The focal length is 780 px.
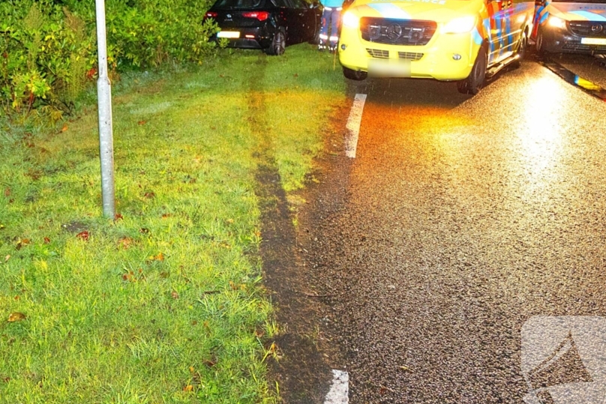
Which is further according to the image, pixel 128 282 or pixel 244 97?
pixel 244 97

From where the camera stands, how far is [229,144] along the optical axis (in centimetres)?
833

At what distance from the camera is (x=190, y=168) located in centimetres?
736

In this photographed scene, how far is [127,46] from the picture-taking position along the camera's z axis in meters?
12.5

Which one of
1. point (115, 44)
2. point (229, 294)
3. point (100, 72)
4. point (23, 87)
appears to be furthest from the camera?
point (115, 44)

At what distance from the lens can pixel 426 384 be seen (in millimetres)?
3865

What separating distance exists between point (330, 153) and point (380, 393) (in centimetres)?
468

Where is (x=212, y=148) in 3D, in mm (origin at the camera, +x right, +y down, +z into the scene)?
(-945, -565, 8121)

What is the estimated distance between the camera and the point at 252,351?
4.05 m

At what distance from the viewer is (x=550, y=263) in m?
5.36

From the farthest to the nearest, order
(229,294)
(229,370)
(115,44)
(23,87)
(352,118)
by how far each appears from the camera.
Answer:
1. (115,44)
2. (352,118)
3. (23,87)
4. (229,294)
5. (229,370)

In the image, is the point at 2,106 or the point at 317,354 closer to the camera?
the point at 317,354

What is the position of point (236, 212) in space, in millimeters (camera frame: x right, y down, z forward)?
(-525, 83, 6157)

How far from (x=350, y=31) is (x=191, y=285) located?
7.23 metres

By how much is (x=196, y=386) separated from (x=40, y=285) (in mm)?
1581

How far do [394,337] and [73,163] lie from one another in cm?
428

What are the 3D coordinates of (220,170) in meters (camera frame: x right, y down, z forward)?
(-0.78, -0.30, 7.30)

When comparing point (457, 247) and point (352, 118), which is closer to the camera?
point (457, 247)

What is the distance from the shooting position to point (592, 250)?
5.60 m

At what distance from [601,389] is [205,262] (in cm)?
254

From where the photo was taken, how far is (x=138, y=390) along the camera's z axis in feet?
12.0

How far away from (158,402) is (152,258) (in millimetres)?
1767

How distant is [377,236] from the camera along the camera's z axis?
589 cm
